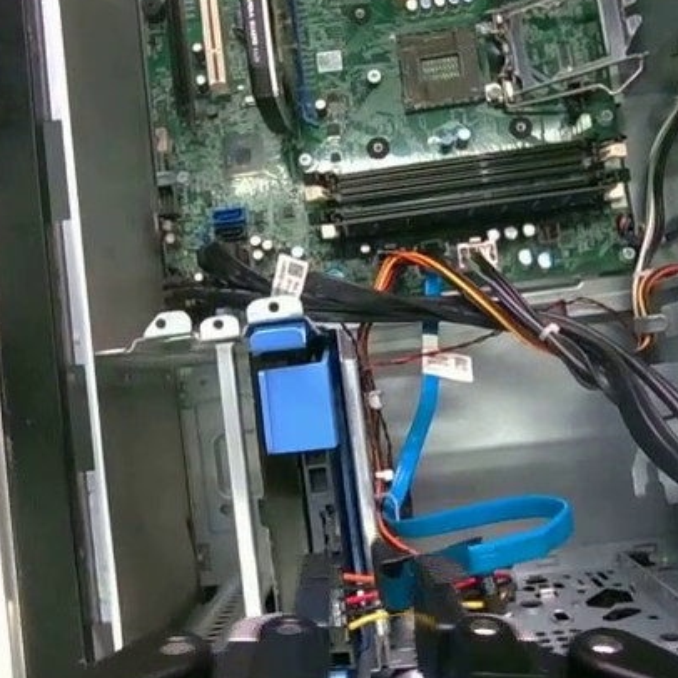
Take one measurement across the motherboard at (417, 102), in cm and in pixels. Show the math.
Physical size ≈ 24.9 cm
Edge pixels: (151, 102), (618, 102)
Size in the image = 618 − 151 = 467 px
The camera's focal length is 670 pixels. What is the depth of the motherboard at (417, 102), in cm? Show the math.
Depth = focal length × physical size ÷ size in the image = 670 × 24.9 ÷ 467 = 35.7 cm
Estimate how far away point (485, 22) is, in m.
0.351
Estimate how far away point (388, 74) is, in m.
0.354
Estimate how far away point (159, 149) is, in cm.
35.6
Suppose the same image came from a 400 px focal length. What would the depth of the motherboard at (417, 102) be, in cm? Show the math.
Depth = focal length × physical size ÷ size in the image = 400 × 24.9 ÷ 467 = 21.3 cm
